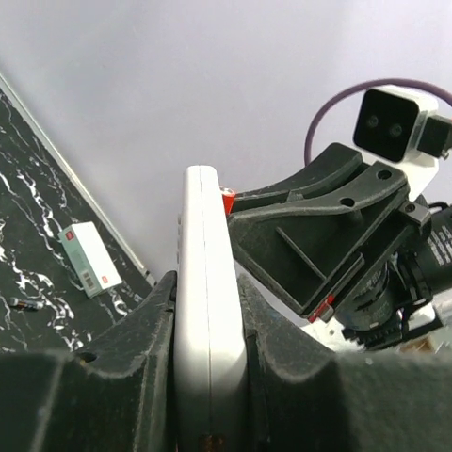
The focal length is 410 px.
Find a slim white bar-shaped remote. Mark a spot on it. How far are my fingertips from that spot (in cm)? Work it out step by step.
Where the fingertips would meet: at (209, 278), depth ≈ 14.9 cm
Slim white bar-shaped remote: at (210, 377), depth ≈ 8.3 cm
Forward = object depth − fingertip depth = 8.3 − 14.9 = -6.6 cm
Right of the fingertips ≈ 0.1 cm
Down from the fingertips ≈ 1.2 cm
Total distance = √(forward² + right² + down²) = √((-6.6)² + 0.1² + 1.2²) = 6.7 cm
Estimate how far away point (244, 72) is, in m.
0.690
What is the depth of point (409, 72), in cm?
65.2
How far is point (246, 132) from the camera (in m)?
0.730
